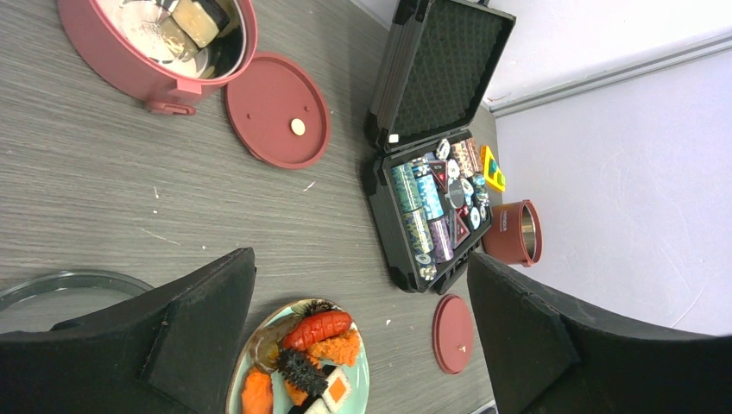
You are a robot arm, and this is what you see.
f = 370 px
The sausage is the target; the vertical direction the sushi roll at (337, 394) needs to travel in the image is up.
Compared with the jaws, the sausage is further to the left in the image.
